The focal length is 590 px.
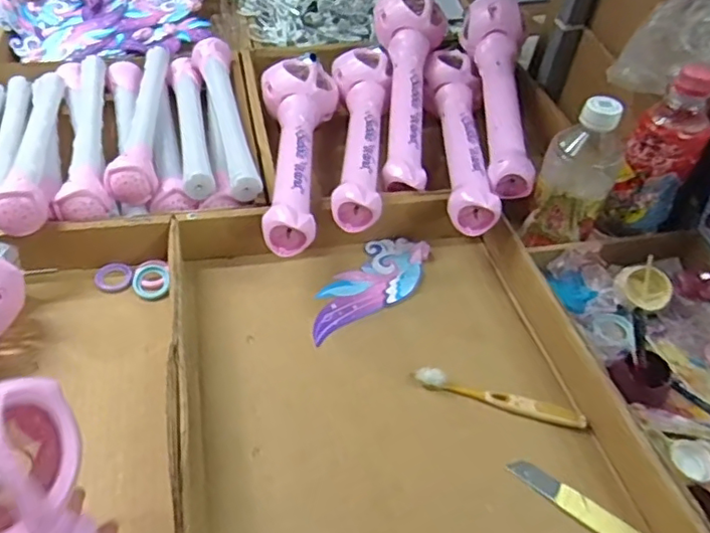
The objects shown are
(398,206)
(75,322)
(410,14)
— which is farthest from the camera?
(410,14)

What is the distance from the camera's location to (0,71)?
754mm

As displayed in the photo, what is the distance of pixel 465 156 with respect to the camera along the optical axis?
649 millimetres

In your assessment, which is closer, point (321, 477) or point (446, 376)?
point (321, 477)

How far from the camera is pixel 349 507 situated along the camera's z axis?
0.464 m

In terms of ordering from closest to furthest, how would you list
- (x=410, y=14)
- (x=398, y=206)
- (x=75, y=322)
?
(x=75, y=322), (x=398, y=206), (x=410, y=14)

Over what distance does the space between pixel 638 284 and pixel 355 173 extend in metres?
0.297

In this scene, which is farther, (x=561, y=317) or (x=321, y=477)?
(x=561, y=317)

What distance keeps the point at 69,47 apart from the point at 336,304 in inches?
23.45

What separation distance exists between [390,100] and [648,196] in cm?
29.8

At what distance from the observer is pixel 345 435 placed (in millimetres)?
502

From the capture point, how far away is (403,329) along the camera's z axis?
578mm

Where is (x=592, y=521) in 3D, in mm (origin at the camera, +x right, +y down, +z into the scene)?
(171, 186, 478)

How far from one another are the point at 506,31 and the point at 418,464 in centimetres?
55.0

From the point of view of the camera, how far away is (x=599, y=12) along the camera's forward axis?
2.306 ft

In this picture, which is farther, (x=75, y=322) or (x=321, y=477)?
(x=75, y=322)

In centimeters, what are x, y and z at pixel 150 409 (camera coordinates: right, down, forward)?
(-17.3, 12.0, 48.5)

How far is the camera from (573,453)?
20.38 inches

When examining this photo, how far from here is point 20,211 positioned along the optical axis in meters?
0.509

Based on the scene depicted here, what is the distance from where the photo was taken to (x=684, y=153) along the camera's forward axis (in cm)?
57.4

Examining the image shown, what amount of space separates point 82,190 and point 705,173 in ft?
2.035

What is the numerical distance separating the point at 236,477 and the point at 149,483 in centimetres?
6.7

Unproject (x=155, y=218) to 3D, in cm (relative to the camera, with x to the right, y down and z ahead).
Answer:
(-20.5, -4.9, 57.9)
